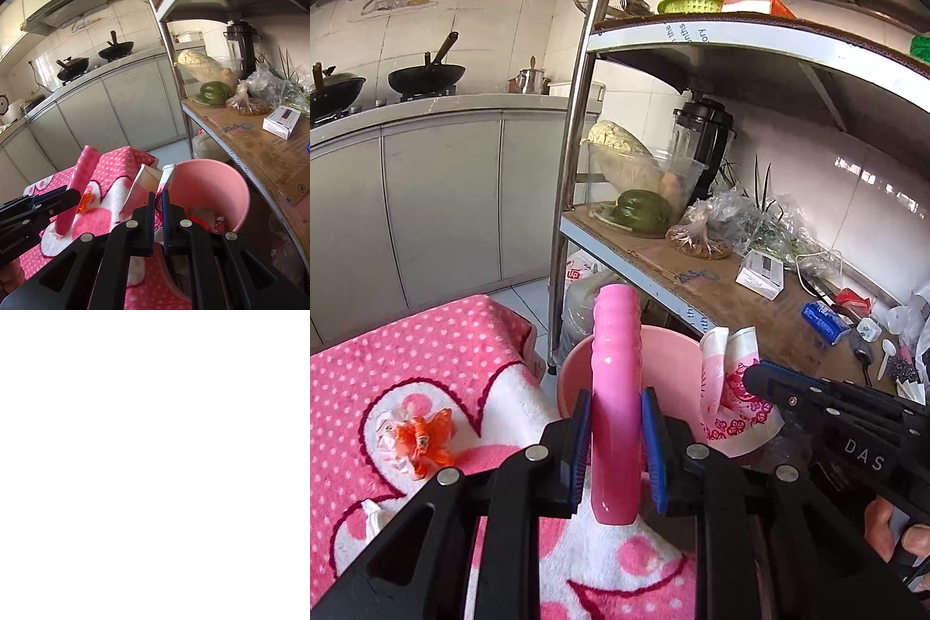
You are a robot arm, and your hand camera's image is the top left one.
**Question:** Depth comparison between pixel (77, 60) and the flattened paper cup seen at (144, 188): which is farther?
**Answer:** Pixel (77, 60).

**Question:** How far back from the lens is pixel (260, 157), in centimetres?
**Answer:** 21.1 cm.

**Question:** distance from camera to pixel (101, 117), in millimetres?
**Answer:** 1009 mm.

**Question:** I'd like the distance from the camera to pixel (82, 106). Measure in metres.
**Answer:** 0.933 m.

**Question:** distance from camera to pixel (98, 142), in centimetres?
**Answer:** 112.0 cm.

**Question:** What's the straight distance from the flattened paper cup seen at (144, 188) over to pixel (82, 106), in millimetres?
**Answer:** 1026 mm.

